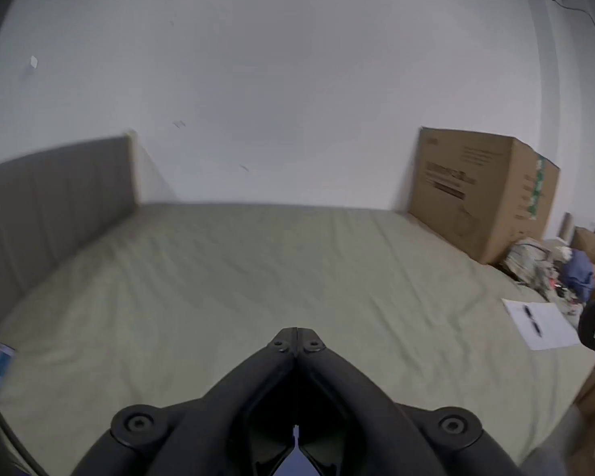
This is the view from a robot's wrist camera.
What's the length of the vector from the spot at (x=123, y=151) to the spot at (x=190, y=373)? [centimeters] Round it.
approx. 101 cm
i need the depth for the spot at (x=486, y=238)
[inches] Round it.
approx. 27 in
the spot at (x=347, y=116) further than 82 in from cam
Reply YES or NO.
NO
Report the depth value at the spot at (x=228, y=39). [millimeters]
approx. 759 mm
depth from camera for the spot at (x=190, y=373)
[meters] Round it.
approx. 0.29 m
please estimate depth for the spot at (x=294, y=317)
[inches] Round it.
approx. 17 in
